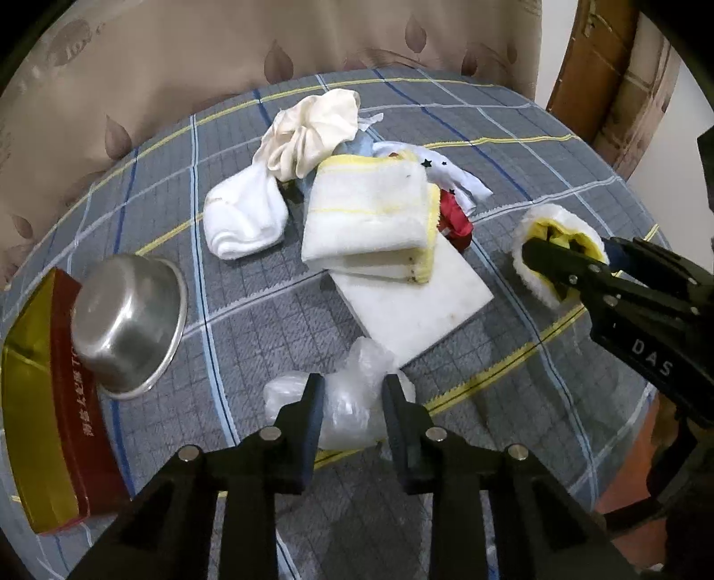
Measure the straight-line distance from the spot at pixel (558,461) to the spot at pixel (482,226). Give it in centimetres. approx. 19.3 cm
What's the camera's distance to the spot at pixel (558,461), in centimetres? approx. 12.1 cm
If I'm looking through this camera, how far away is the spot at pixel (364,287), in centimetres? approx. 14.8 cm
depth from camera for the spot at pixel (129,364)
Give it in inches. approx. 5.6 in
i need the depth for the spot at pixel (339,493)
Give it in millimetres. approx. 124 mm
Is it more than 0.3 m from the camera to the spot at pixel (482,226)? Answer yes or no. no
